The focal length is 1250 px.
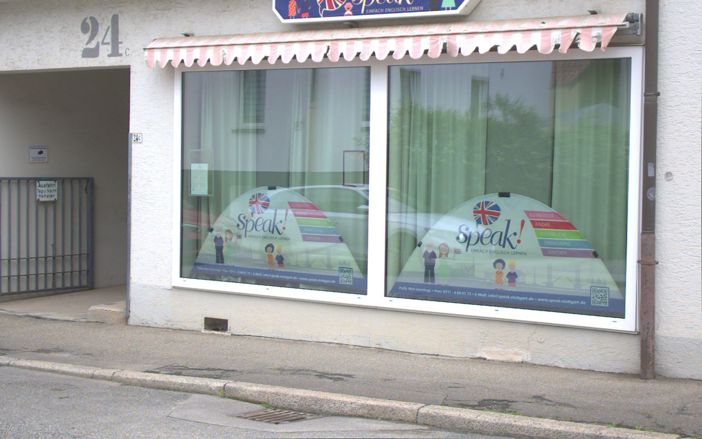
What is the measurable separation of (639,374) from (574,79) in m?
2.36

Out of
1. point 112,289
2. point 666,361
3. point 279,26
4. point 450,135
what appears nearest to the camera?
point 666,361

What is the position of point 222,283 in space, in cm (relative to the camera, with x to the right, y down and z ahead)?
(-124, 67, 1228)

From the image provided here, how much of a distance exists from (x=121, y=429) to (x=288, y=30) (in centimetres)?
434

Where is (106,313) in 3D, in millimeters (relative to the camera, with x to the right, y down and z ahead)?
(-2511, 1012, 13020)

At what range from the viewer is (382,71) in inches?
426

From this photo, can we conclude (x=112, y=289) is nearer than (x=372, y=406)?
No

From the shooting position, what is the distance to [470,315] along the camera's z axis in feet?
34.1

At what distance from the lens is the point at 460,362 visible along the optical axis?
10469 millimetres

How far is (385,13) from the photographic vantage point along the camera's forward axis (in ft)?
34.7

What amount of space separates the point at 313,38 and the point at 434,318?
2.76 meters

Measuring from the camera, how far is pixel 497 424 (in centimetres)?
826

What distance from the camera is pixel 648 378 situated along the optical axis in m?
9.50

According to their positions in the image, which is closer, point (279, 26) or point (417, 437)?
point (417, 437)

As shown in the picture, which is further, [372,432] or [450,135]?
[450,135]

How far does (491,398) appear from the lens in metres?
9.21

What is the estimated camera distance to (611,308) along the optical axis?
9749 millimetres

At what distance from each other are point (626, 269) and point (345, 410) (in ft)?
8.56

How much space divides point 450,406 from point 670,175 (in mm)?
2398

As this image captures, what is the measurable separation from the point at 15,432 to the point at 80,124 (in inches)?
307

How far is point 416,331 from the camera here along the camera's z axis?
1072 centimetres

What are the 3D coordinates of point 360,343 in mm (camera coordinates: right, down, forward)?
(105, 1125, 11037)

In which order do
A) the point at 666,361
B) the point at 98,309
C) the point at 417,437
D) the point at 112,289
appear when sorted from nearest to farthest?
the point at 417,437
the point at 666,361
the point at 98,309
the point at 112,289
